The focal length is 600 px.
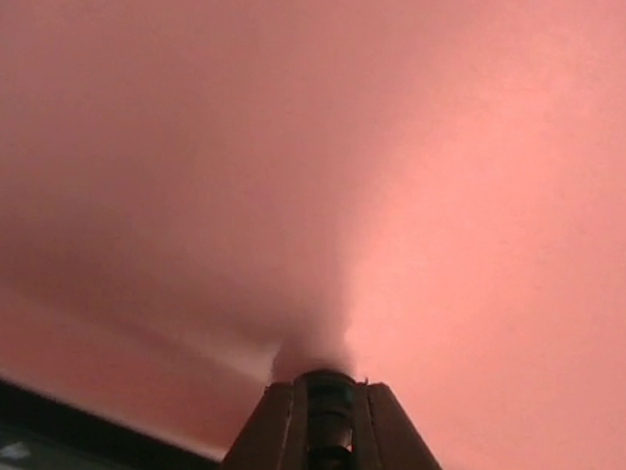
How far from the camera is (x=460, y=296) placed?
110mm

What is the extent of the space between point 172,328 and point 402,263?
0.138 ft

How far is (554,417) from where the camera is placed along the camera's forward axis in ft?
0.407

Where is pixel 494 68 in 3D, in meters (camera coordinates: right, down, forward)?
(0.030, -0.027, 0.095)

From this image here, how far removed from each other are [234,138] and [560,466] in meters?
0.099

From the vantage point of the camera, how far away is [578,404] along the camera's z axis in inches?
4.86

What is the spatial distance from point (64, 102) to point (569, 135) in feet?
0.272

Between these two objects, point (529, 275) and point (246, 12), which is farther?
point (529, 275)

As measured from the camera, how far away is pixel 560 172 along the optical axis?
0.103 meters

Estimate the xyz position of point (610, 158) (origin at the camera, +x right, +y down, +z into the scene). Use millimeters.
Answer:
(53, -14, 103)

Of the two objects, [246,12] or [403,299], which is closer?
[246,12]

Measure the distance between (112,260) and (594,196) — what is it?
85 mm

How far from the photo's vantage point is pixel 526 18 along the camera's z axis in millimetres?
92

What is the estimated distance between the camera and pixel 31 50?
86 millimetres

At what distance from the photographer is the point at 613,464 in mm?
131

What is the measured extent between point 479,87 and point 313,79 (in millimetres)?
28

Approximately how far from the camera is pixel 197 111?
92 mm

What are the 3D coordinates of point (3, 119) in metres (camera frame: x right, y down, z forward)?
(-0.046, -0.017, 0.089)

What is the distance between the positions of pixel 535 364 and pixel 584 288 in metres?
0.018

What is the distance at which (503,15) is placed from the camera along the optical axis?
0.302 feet
